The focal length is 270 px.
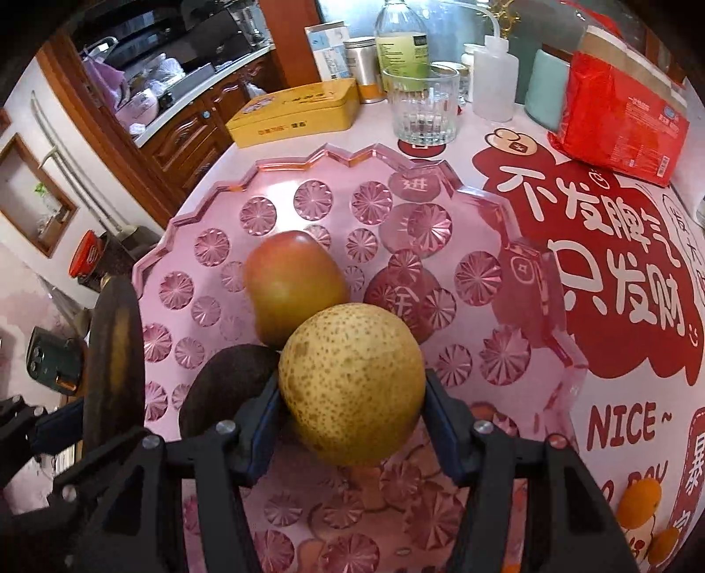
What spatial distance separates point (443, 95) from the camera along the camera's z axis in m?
0.202

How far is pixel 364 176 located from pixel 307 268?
0.081 m

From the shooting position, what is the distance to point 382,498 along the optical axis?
12.9cm

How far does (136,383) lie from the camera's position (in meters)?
0.077

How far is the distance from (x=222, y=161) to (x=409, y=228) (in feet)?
1.100

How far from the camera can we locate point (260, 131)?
12.14 inches

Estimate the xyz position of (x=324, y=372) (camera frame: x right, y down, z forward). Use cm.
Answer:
(-1.0, 2.3, 8.8)

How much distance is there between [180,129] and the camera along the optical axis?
82.3 centimetres

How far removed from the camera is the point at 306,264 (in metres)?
0.130

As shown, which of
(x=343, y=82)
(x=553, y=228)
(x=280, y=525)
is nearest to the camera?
(x=280, y=525)

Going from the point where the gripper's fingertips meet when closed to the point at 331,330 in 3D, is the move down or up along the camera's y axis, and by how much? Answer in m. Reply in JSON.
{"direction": "up", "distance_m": 0.027}

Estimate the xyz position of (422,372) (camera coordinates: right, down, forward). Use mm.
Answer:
(27, 26, 99)

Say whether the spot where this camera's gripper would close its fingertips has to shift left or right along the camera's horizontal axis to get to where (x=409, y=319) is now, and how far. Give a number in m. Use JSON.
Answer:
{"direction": "right", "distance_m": 0.033}

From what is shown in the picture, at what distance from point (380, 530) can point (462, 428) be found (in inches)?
4.22

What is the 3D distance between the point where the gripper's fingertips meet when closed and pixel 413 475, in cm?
7.3

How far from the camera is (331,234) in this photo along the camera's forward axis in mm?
185

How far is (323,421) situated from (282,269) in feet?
0.247

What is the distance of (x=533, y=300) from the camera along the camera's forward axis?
0.103 m

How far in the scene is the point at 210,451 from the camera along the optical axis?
6.3 cm

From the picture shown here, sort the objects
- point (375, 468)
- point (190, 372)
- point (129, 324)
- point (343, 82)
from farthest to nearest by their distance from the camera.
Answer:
point (343, 82) → point (190, 372) → point (375, 468) → point (129, 324)

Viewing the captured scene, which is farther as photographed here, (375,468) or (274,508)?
(375,468)

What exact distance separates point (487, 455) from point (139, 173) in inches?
44.43

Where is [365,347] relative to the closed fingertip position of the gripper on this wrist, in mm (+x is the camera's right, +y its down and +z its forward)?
(3, -21, -38)

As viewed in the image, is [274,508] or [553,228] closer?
[274,508]

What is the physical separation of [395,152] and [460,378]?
14.1cm

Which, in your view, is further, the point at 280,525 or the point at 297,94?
the point at 297,94

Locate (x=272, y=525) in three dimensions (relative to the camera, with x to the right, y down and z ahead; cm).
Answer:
(-4.3, 11.9, 10.3)
